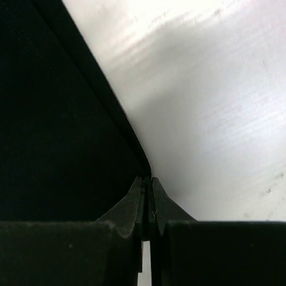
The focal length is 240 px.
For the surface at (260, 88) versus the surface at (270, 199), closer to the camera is the surface at (260, 88).
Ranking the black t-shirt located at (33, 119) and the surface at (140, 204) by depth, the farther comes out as the black t-shirt located at (33, 119).
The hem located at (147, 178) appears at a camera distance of 0.14 metres.
